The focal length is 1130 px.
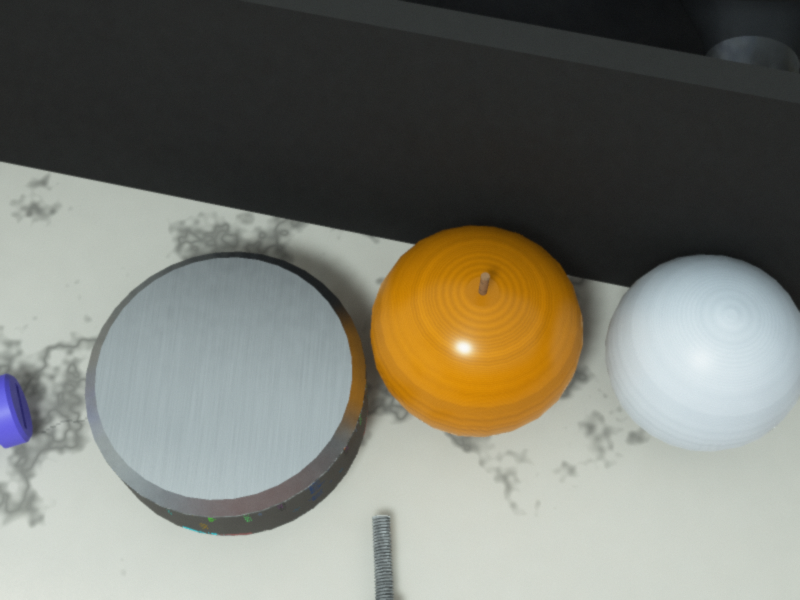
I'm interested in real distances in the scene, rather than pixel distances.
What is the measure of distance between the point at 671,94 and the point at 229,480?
0.16 m

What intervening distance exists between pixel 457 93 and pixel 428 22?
0.03m

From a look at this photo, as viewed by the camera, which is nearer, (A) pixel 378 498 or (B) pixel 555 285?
(B) pixel 555 285

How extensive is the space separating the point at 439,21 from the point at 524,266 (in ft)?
0.26

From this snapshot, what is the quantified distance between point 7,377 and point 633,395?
194mm

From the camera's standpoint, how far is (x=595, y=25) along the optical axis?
1.408ft

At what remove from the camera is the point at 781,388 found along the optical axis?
32.3cm

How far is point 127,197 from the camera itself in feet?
1.32

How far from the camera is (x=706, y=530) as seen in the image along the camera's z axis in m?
0.36

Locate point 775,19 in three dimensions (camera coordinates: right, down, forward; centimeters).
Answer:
(11.9, -8.9, 35.8)

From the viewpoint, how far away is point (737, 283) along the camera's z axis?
12.83 inches

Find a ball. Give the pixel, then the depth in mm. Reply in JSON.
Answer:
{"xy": [705, 353], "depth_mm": 318}

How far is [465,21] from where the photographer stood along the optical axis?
0.941 feet

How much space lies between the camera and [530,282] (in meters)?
0.33

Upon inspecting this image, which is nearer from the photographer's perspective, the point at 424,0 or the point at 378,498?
the point at 378,498

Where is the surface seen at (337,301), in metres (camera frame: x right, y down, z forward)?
(-0.019, 0.000, 0.352)

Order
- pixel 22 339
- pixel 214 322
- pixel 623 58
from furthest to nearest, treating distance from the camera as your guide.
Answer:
pixel 22 339 → pixel 214 322 → pixel 623 58

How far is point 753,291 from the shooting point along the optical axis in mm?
325
